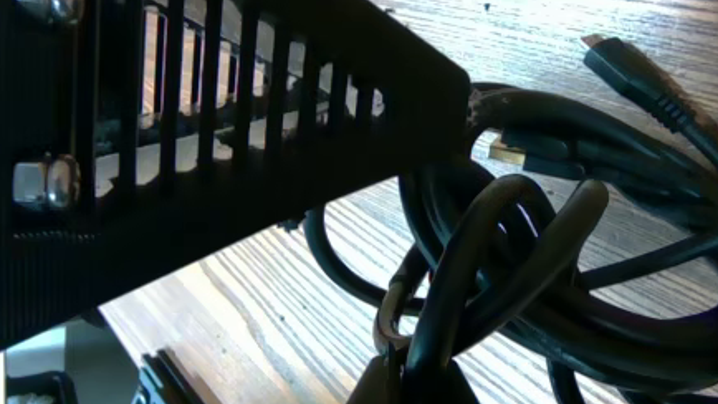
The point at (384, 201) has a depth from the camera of 27.1 cm.
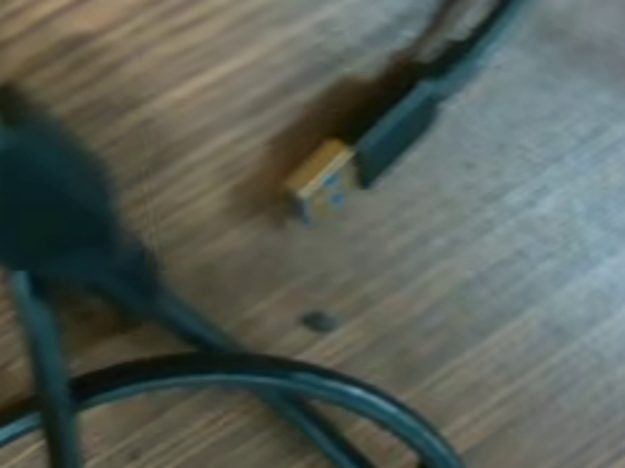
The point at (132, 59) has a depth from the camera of 13.2 cm.
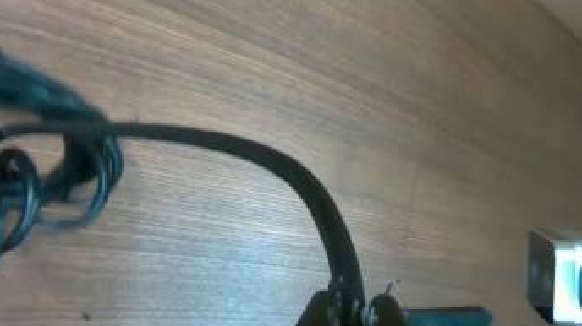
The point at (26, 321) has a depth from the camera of 34.4 cm.
